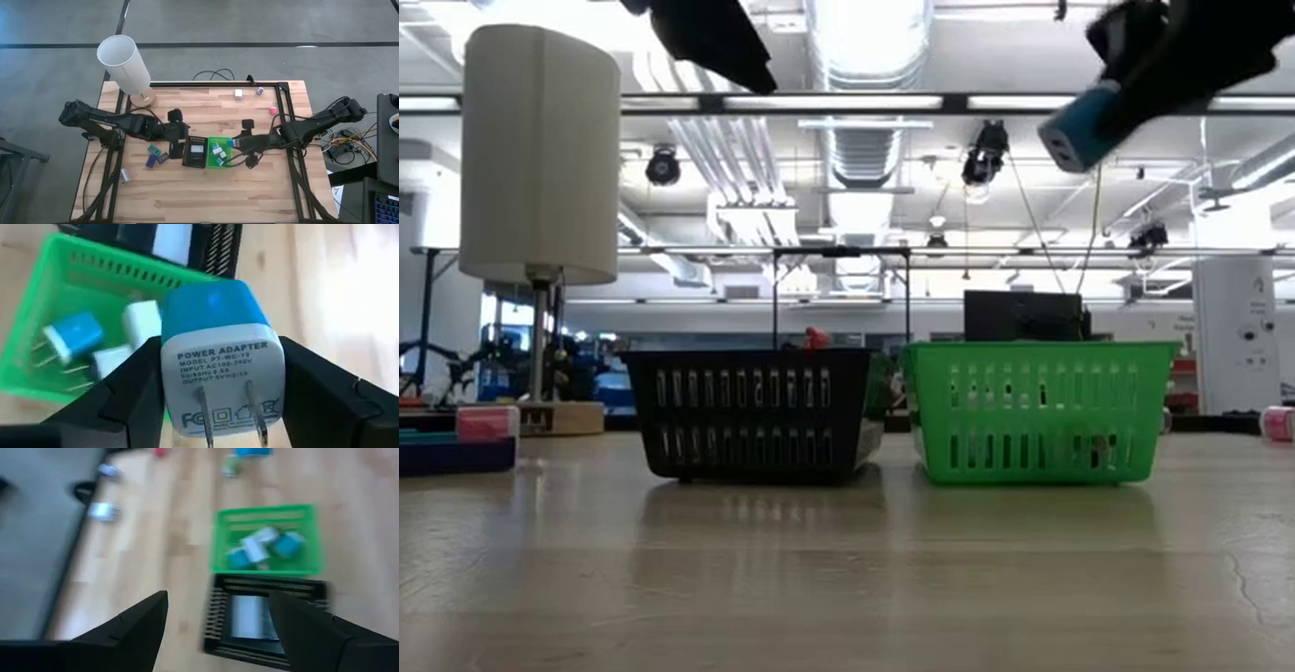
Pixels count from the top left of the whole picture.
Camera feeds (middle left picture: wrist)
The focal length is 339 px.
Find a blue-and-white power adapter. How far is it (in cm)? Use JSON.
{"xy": [218, 338], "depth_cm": 8.5}
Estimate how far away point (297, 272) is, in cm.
38.7
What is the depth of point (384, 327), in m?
0.40
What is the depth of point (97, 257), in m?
0.26
